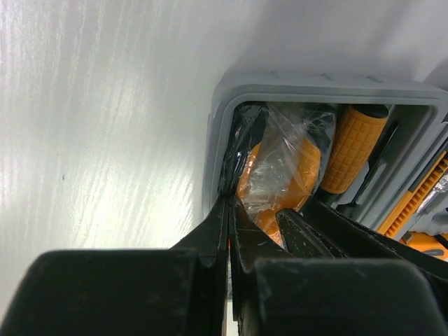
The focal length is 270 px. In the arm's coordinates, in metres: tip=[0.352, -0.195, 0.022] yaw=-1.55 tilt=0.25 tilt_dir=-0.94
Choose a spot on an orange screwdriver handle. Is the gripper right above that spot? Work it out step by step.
Orange screwdriver handle: at (353, 146)
Spot straight below the gripper: (223, 181)
Gap right in the image ≈ 0.063 m
Gap up in the image ≈ 0.031 m
Image right, in the arm's axes = (cos(yaw), sin(yaw)) = (cos(-1.55), sin(-1.55)) = (0.021, -1.000)
Image up, in the arm's axes = (-sin(yaw), cos(yaw)) = (1.000, 0.021)
Move = gap right × image right + gap up × image up = 0.063 × (0.021, -1.000) + 0.031 × (1.000, 0.021) = (0.032, -0.062) m
New position = tip + move = (0.352, -0.195) + (0.032, -0.062) = (0.384, -0.257) m
Distance to move = √(0.032² + (-0.062)²) = 0.070 m
Lined up (within 0.02 m)? 0.070 ≥ 0.02, so no
